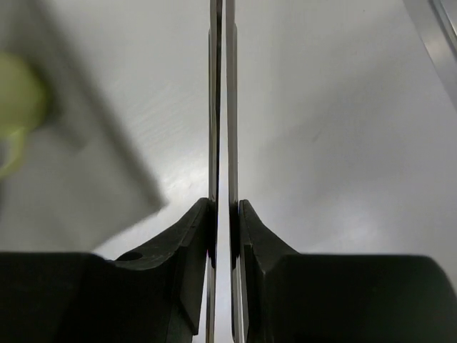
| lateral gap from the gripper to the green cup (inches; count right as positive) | -7 |
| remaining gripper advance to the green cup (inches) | 5 |
